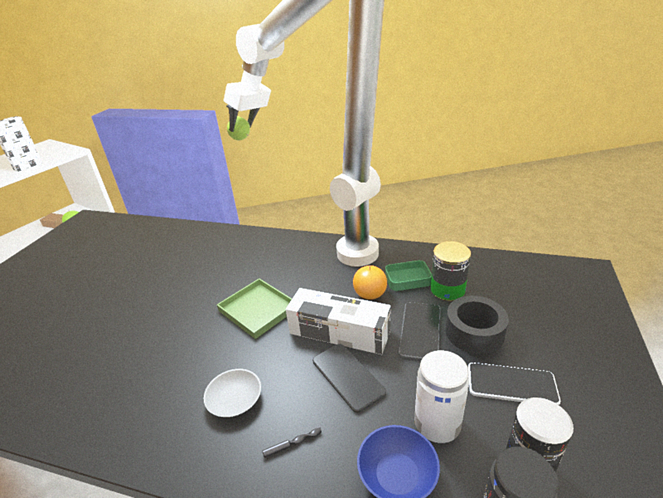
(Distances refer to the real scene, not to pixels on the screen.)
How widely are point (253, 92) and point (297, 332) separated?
24.96 inches

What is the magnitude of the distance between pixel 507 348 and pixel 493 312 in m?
0.070

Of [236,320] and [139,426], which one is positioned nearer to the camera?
[139,426]

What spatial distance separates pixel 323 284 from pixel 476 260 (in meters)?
0.377

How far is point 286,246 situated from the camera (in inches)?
44.86

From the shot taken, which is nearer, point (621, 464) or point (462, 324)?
point (621, 464)

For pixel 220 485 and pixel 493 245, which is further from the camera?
pixel 493 245

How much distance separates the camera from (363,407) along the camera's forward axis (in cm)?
70.6

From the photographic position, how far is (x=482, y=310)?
845 mm

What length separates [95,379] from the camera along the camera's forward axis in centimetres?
80.2

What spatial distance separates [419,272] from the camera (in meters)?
1.001

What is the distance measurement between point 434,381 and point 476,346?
0.231m

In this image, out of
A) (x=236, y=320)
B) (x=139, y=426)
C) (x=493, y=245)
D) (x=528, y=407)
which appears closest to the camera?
(x=528, y=407)

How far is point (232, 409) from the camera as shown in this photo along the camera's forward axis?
0.723 meters

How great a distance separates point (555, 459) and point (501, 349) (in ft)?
0.892

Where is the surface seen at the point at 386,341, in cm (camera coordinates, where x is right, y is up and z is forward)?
(10.8, -18.1, 83.2)

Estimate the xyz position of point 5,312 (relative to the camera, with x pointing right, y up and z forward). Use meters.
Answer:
(-0.756, -0.147, 0.986)

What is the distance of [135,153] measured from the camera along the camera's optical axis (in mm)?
2205

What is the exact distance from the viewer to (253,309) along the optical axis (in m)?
0.933

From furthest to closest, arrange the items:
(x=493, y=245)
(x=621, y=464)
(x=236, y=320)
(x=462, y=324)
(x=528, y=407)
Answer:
(x=493, y=245), (x=236, y=320), (x=462, y=324), (x=621, y=464), (x=528, y=407)

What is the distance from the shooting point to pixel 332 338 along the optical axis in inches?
32.62

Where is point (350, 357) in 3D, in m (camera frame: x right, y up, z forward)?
(0.036, -0.202, 0.795)

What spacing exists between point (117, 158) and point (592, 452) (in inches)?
92.99
